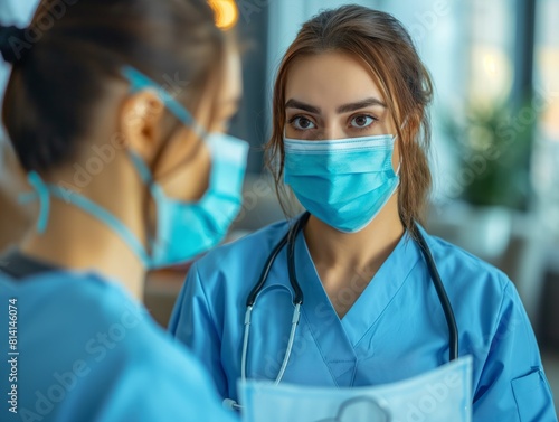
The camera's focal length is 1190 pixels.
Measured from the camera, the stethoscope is 1.29 m away.
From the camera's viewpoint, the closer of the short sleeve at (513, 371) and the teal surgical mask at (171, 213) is the teal surgical mask.
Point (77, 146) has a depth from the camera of 1.05 m.
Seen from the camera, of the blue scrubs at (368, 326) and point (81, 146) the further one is the blue scrubs at (368, 326).
